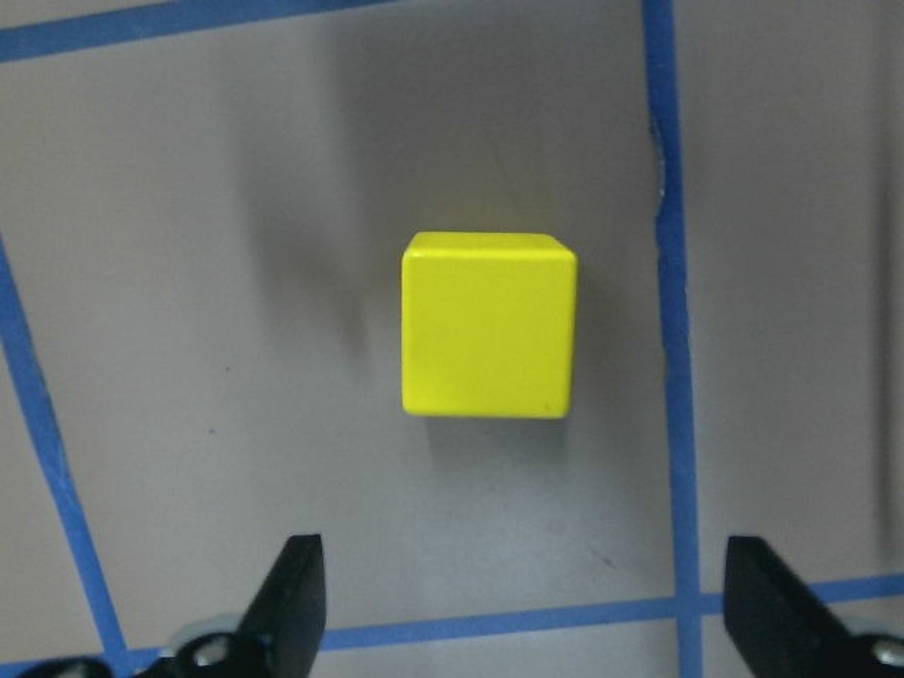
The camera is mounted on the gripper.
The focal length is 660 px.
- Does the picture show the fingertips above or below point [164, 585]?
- above
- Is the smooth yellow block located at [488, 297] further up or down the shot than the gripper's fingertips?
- up
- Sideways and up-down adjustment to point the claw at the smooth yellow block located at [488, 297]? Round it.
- 1 centimeter to the left / 4 centimeters up
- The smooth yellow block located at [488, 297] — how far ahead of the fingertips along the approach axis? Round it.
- 4 centimeters
